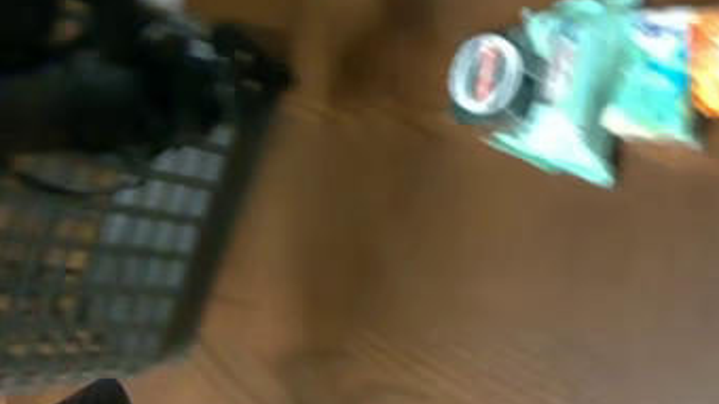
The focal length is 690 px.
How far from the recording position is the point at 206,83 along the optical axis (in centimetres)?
46.1

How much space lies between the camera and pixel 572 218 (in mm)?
421

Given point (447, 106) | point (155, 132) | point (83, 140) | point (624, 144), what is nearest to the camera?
point (624, 144)

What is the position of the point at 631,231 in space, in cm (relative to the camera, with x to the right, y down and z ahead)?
(16.0, 1.8, 38.8)

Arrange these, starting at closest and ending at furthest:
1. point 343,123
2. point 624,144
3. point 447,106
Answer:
point 624,144 < point 447,106 < point 343,123

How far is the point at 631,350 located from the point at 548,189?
0.382ft

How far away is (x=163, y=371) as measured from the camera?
773mm

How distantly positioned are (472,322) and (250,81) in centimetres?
22.6

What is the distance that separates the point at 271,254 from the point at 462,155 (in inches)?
9.35

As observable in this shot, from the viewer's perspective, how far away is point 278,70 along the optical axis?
51.1cm

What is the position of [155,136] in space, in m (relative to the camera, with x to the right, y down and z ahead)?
(-0.130, -0.043, 0.470)

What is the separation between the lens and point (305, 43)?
0.700 m

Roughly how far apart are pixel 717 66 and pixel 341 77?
37.4 cm

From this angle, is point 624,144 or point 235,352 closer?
point 624,144

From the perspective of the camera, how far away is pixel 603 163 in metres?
0.395

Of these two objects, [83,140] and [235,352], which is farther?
[235,352]

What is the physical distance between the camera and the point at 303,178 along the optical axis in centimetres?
65.2

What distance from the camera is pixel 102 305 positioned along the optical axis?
660 millimetres

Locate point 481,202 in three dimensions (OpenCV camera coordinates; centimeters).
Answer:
(8.7, 0.0, 48.2)

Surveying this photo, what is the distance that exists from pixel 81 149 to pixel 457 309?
26.1cm

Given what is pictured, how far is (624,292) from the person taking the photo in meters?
0.385

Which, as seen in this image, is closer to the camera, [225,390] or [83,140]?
[83,140]

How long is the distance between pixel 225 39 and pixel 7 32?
125mm
